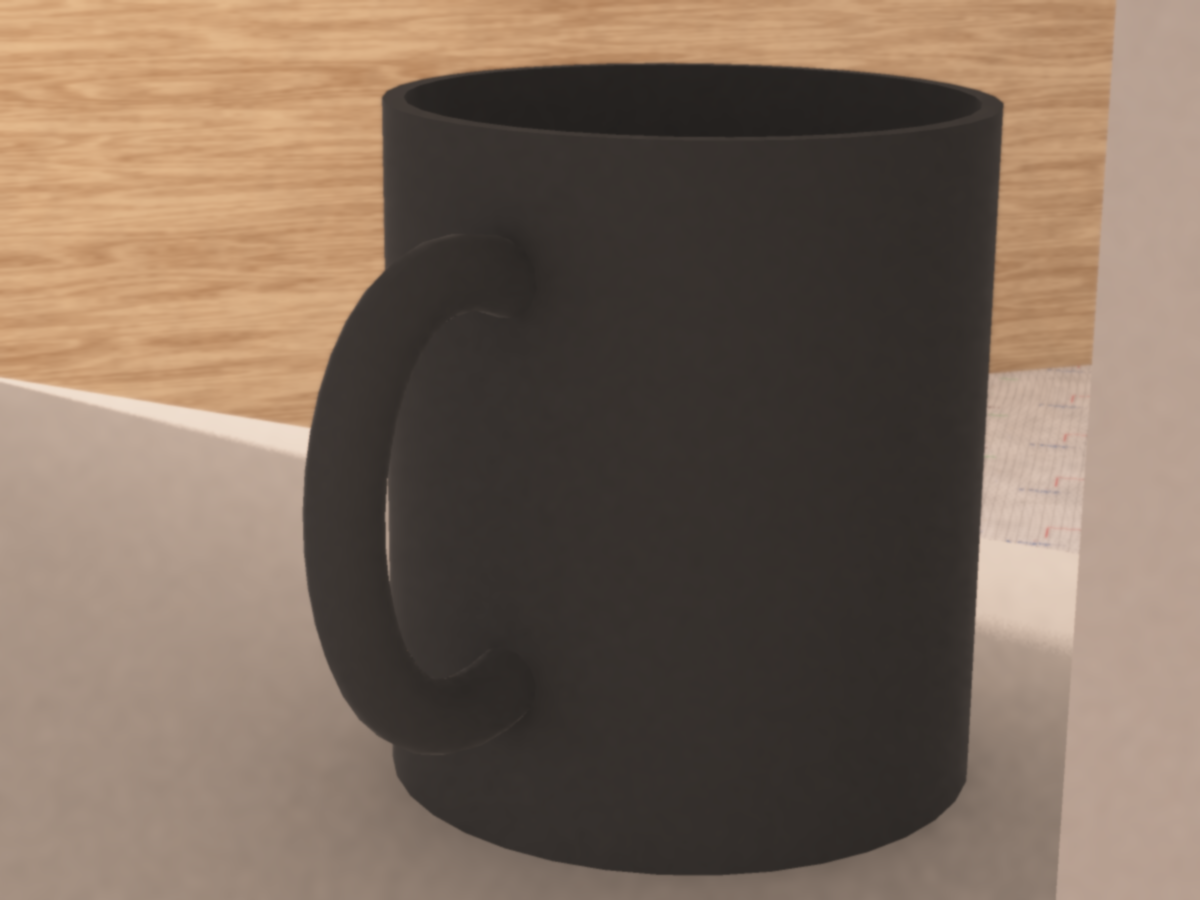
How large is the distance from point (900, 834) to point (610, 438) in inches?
2.88

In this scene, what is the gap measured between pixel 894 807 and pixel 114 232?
12.537ft

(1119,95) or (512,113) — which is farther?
(512,113)

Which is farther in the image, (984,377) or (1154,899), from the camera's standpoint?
(984,377)

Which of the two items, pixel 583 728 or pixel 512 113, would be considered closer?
pixel 583 728

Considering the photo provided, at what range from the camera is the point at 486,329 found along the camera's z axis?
0.305 meters

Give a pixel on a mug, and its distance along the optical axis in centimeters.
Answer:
(666, 459), 29.9 centimeters

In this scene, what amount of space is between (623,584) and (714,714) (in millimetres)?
21

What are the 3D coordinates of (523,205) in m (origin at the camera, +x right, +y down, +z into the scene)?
(-0.010, -0.031, 0.297)

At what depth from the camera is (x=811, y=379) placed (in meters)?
0.299

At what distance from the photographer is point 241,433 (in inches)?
20.87

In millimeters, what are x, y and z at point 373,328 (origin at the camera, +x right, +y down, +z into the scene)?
(-27, -14, 278)

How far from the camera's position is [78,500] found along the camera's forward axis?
479 millimetres

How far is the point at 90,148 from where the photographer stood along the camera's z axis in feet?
13.020

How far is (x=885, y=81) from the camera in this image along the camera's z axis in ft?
1.167

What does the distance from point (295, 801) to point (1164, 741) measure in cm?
19.4

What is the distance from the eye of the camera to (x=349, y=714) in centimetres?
36.9

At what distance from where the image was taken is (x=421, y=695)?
29.3 cm
